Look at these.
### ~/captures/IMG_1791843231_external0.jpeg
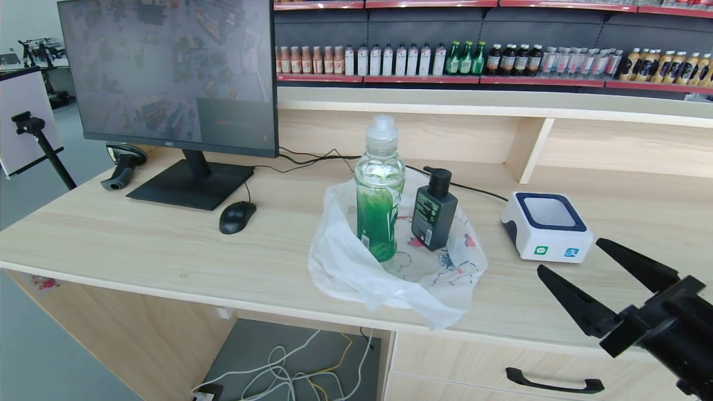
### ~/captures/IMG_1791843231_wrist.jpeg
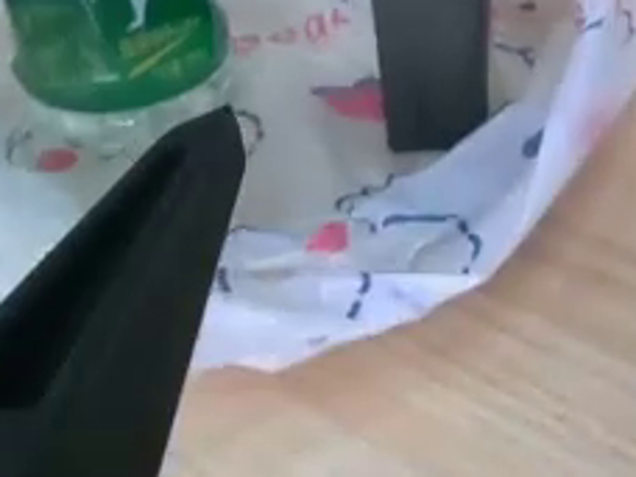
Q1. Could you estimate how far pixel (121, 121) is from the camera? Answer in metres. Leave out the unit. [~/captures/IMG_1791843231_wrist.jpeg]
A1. 0.305

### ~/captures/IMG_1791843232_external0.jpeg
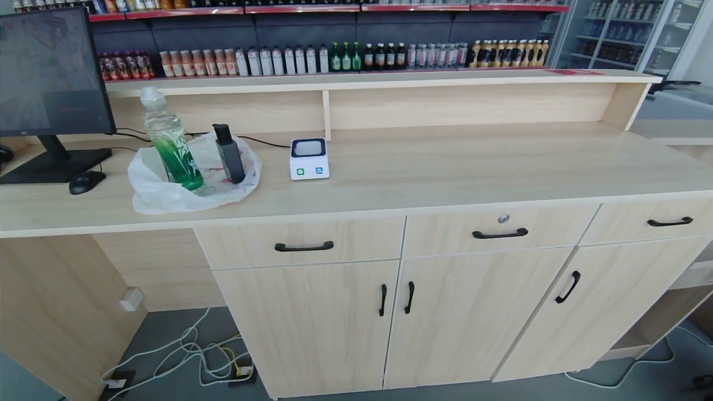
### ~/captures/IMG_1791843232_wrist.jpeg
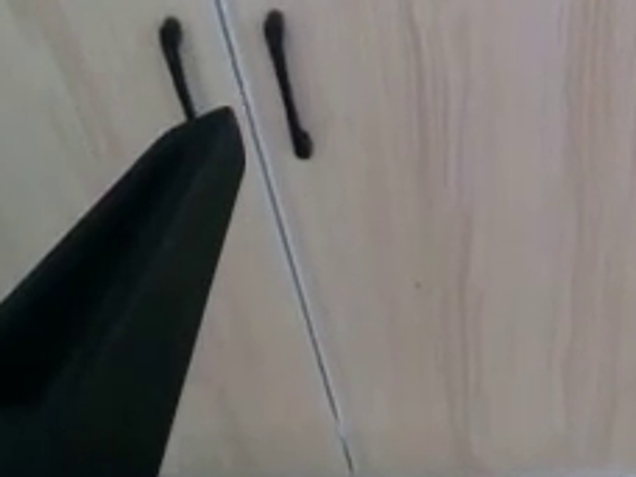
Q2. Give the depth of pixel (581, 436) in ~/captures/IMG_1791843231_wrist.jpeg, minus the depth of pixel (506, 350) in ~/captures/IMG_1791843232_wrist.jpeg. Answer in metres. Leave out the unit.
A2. -0.620

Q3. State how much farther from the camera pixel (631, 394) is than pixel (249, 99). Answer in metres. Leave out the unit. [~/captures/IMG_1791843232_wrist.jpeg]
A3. 0.241

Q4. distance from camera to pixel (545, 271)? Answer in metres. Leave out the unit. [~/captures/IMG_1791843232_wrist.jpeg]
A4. 0.768

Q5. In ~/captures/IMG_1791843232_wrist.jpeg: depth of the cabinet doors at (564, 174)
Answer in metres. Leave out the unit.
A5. 0.677

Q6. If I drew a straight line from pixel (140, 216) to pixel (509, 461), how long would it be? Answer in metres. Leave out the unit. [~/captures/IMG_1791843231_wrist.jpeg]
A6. 0.162

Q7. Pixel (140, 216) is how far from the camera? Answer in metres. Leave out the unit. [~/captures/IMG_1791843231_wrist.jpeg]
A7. 0.106

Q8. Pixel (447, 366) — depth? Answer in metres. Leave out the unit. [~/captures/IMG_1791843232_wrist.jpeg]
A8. 0.891

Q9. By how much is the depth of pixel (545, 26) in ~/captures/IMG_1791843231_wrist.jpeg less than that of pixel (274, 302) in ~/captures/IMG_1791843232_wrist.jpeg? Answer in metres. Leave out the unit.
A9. 0.484

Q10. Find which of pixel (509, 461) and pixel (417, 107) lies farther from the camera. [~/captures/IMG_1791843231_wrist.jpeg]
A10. pixel (417, 107)

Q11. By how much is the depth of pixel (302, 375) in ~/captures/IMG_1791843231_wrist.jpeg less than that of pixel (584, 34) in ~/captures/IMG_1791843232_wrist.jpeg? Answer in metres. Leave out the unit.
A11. 0.312

